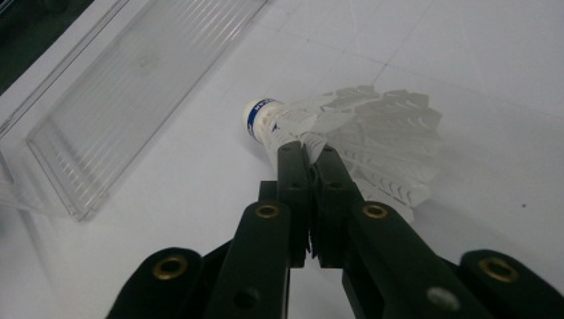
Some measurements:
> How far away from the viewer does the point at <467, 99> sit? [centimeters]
The camera is 14.5 centimeters from the point at <467, 99>.
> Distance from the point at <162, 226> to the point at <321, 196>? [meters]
It comes to 0.136 meters.
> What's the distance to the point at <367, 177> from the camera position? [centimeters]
Roughly 11.9 centimeters from the viewpoint.
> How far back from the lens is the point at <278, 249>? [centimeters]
The point at <278, 249> sits about 6.0 centimeters away.
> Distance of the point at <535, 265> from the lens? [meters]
That's 0.110 meters.
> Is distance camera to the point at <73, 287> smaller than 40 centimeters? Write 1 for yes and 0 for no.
1
